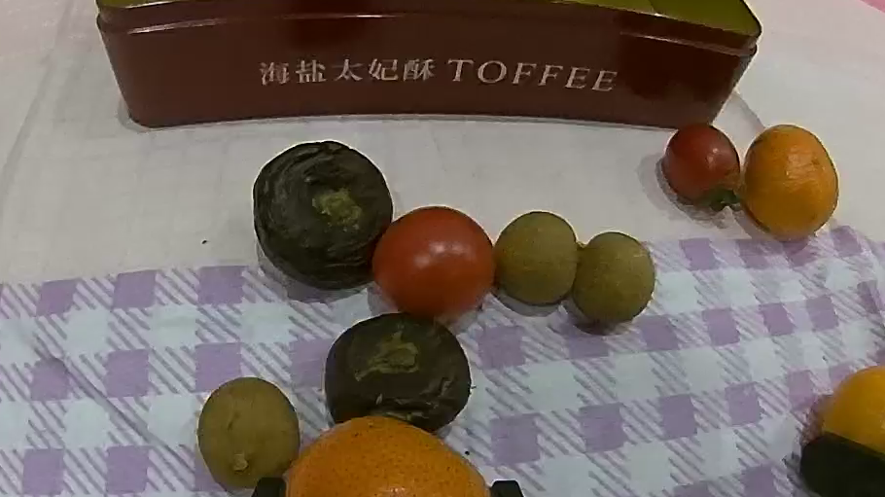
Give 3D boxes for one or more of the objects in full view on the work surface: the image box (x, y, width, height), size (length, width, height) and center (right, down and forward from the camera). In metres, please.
red tomato: [372, 206, 123, 114], [0.029, 0.026, 0.025], [-0.003, 0.007, 0.156] m
dark dried mushroom: [253, 141, 140, 149], [0.035, 0.033, 0.027], [-0.031, -0.006, 0.159] m
olive green round fruit: [571, 231, 84, 94], [0.022, 0.020, 0.021], [0.047, 0.010, 0.165] m
olive green round fruit: [494, 211, 86, 93], [0.021, 0.021, 0.021], [0.024, 0.005, 0.165] m

